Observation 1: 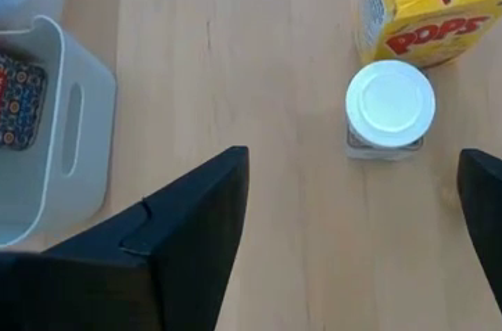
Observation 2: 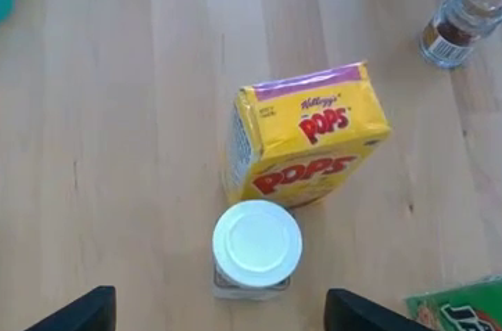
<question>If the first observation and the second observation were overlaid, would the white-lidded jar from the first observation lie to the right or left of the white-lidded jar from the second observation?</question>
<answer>Right</answer>
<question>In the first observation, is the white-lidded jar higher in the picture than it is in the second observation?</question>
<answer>Yes</answer>
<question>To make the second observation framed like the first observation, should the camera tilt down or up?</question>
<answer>Down</answer>
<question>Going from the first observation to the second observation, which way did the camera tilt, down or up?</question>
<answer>Up</answer>
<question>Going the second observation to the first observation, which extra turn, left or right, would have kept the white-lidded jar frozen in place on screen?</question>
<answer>Right</answer>
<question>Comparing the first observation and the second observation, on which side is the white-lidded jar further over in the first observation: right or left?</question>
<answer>Right</answer>
